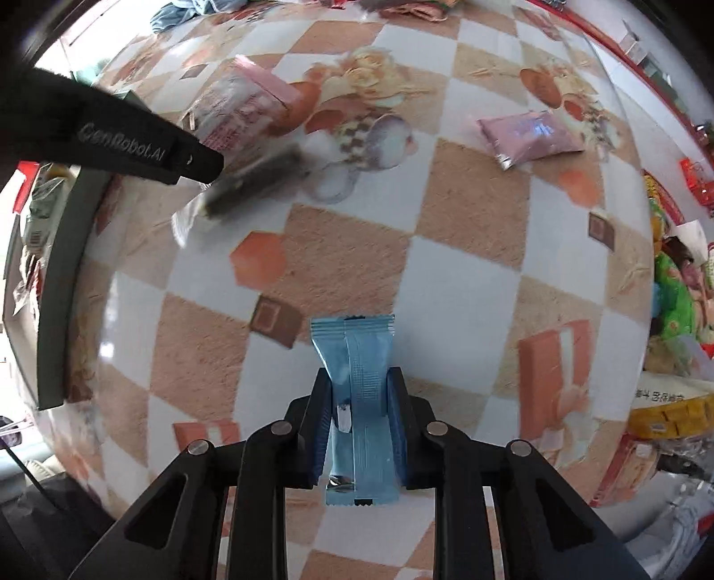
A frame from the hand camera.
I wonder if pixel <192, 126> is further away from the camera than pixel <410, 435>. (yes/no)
Yes
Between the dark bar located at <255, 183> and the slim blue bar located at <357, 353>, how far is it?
Around 4.2 inches
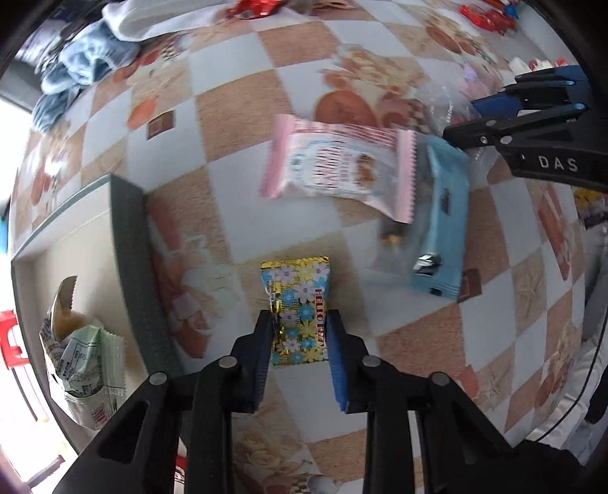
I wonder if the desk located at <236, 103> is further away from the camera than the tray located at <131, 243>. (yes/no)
Yes
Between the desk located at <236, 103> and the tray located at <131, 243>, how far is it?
Around 4.4 inches
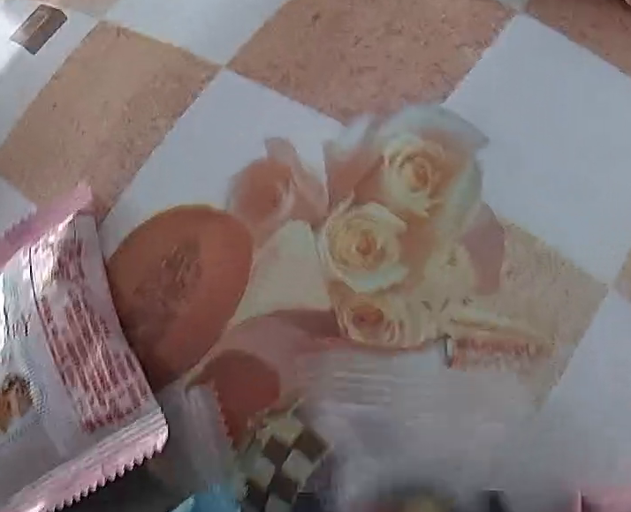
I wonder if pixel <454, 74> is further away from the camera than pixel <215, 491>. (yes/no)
Yes
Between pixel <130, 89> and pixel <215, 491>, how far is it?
Around 4.9 inches
